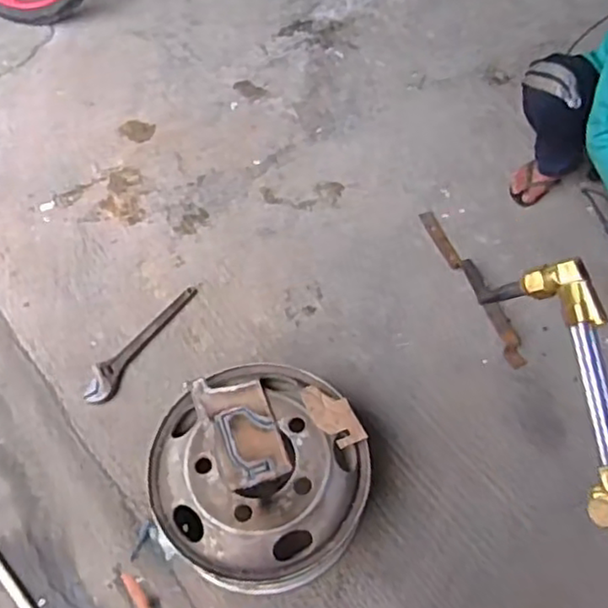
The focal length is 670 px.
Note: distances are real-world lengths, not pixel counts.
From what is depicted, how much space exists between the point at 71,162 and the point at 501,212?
1.316 m

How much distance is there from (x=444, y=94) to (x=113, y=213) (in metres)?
1.107

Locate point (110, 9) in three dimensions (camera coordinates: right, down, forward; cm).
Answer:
(-71.1, -107.9, 246.3)

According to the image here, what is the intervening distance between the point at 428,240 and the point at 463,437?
1.883 feet

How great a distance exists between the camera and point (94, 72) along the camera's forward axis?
2.287m

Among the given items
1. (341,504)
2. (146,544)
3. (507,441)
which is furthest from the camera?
(507,441)

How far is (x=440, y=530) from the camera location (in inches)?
58.27

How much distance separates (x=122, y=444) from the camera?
157.7 cm

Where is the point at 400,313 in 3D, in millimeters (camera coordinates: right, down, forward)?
(253, 24, 1743)

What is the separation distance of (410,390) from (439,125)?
2.969ft

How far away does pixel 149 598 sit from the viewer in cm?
139.0

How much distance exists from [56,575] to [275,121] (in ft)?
4.684

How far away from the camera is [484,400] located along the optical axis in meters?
1.636

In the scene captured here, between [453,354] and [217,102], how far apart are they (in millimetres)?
1136

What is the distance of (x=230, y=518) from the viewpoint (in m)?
1.274

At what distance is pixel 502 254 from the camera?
1833 mm

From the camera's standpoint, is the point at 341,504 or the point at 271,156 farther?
the point at 271,156

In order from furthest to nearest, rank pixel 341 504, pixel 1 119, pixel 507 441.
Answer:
pixel 1 119 > pixel 507 441 > pixel 341 504

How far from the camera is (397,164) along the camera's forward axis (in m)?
2.029

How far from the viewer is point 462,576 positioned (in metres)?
1.435

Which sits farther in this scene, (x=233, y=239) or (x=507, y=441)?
(x=233, y=239)

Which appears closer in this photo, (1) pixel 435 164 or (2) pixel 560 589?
(2) pixel 560 589

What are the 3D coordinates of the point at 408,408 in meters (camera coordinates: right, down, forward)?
(0.254, 0.254, 1.618)
